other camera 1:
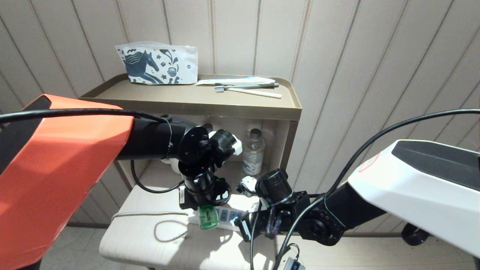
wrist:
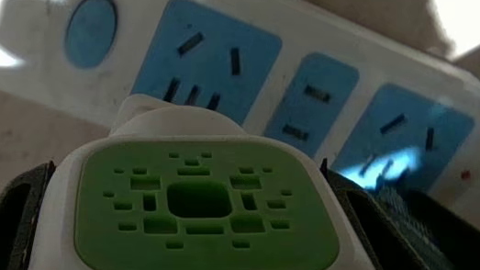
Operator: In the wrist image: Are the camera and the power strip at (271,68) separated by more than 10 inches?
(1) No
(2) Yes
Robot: (1) No
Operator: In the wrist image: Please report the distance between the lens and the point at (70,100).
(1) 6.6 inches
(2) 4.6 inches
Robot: (1) 6.6 inches
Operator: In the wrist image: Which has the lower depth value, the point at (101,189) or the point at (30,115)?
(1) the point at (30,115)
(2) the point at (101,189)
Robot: (2) the point at (101,189)
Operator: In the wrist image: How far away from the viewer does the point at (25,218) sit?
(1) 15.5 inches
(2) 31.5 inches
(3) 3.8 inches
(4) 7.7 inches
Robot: (3) 3.8 inches
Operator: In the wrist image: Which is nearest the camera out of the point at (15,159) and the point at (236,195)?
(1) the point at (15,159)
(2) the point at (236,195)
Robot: (2) the point at (236,195)
